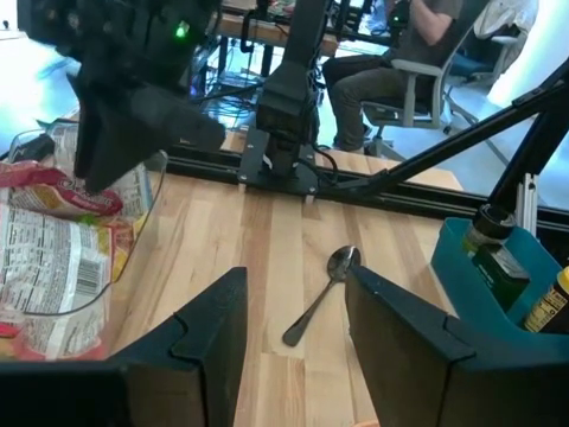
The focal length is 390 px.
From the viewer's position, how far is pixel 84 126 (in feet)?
0.933

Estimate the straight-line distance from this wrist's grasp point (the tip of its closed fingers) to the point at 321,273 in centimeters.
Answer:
38.3

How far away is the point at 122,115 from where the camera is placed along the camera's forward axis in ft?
0.829

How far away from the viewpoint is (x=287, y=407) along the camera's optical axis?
33.8 cm

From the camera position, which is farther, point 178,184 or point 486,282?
point 178,184

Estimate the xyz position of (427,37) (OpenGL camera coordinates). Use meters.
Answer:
(0.617, 0.764, -1.693)

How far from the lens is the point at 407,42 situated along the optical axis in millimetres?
1787

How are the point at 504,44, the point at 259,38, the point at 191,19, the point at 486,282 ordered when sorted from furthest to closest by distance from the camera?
the point at 504,44 → the point at 259,38 → the point at 486,282 → the point at 191,19

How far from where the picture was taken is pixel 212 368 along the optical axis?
6.2cm

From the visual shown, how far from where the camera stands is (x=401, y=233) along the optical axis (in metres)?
0.591

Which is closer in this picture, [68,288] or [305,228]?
[68,288]

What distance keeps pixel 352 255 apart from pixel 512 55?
3.354 meters

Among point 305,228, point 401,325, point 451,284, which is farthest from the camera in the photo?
point 305,228

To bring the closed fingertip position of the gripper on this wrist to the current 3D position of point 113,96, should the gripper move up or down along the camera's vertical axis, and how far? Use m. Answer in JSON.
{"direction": "up", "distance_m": 0.098}

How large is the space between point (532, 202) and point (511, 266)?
0.690 feet

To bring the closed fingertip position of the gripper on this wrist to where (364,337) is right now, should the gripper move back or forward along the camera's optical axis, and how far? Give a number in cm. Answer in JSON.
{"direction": "back", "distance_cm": 1.8}

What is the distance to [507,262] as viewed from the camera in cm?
43.5

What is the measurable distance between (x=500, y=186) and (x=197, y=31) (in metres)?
0.536

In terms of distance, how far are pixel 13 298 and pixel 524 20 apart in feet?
12.348

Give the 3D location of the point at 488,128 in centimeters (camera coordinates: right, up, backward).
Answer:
(28.8, 12.0, -55.4)

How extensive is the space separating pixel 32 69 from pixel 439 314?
3826 millimetres

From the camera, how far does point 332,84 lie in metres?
1.967

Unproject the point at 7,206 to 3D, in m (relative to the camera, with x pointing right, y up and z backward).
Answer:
(-0.222, 0.005, -0.295)

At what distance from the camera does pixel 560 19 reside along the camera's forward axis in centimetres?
313.6

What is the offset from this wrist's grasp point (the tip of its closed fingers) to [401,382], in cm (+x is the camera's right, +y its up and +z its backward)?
(1.7, -1.3, 3.5)

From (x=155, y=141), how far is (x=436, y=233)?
1.551 feet
